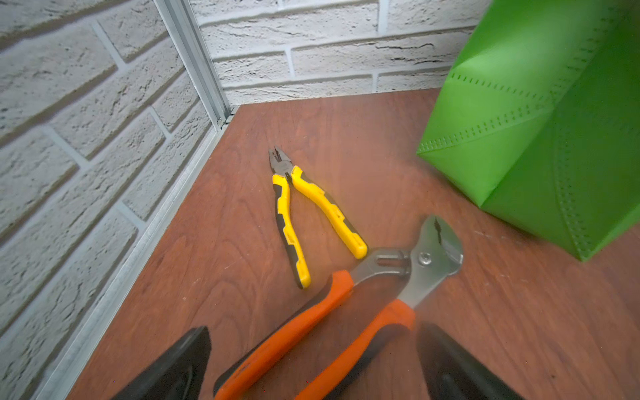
Q: Where does the bag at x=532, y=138 sit laterally compared with the fingertips (cm)? Return JSON. Use signs: + is right.
A: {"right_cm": 14.9}
Q: How much higher or lower than the tool line is the bag, as seen by the wrist camera (cm)? Return JSON. Count down as positive.
A: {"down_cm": -5.8}
Q: How deep is the bag relative to the fingertips, in the gripper's pointing direction (cm)? Return JSON.
A: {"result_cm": 9.4}
